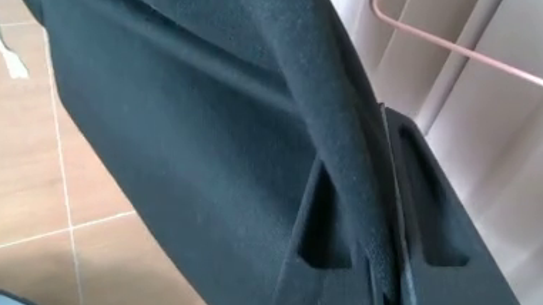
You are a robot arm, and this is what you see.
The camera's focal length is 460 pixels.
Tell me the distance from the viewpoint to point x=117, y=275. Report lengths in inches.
44.9 in
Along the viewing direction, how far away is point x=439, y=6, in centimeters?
85.2 cm
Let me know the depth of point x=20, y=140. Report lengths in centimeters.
132.6 cm
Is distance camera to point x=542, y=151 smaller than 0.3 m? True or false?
false
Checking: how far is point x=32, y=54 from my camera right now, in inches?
59.1 in
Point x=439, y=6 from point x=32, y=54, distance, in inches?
48.6 in
